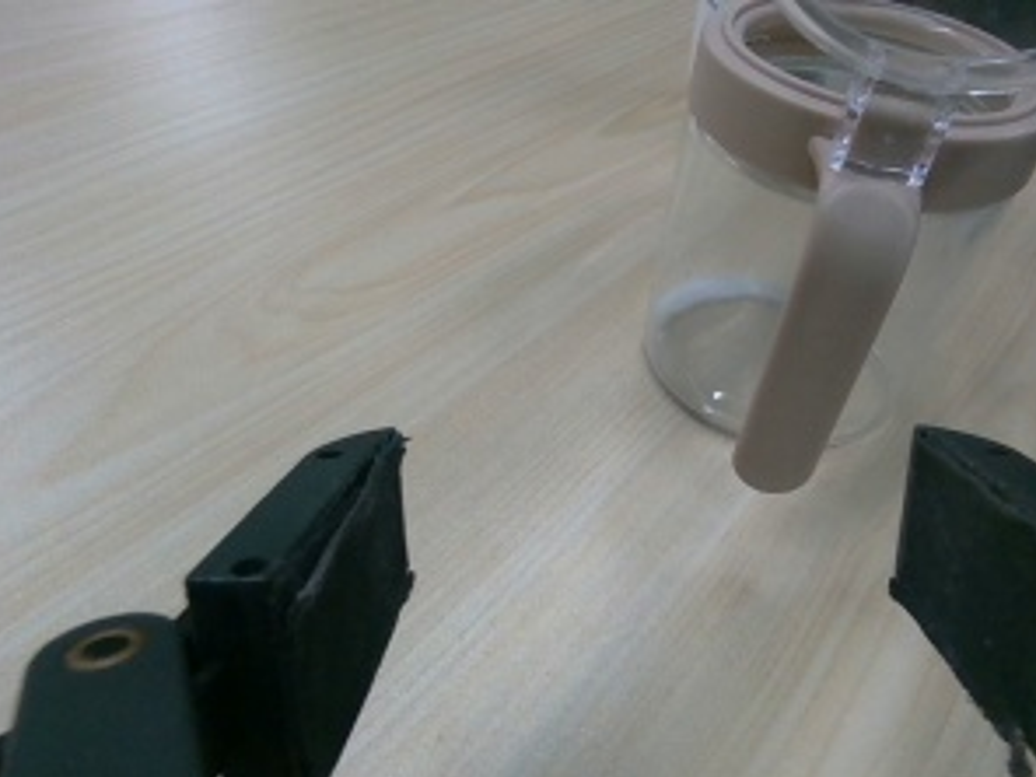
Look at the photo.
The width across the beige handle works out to 0.7 in.
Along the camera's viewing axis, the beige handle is 5.1 in out.
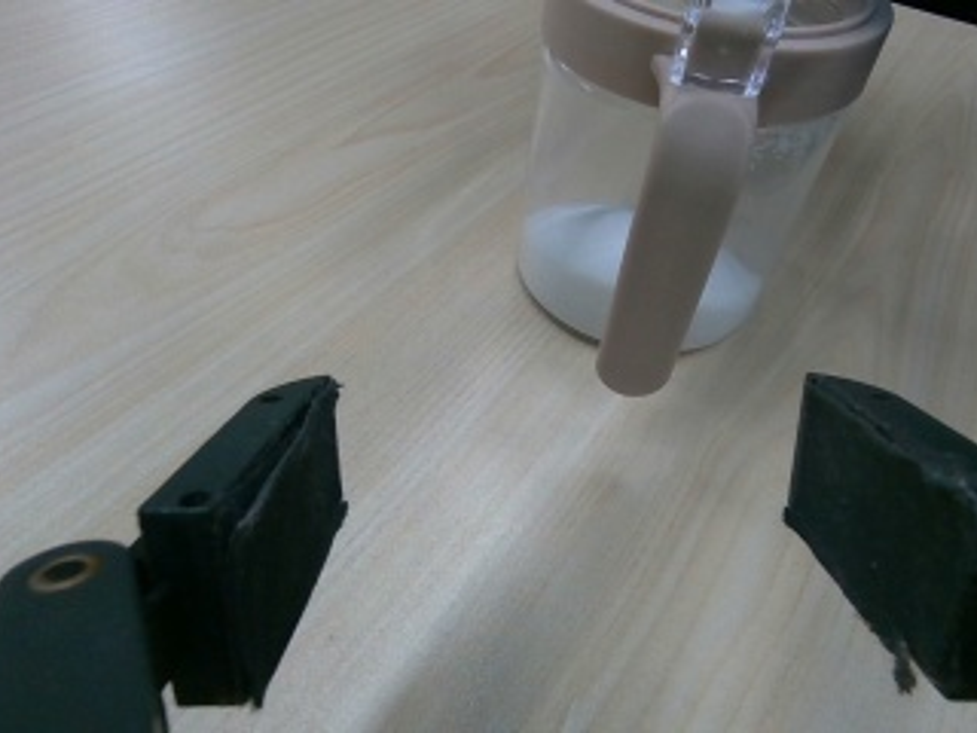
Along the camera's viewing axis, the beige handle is 4.6 in out.
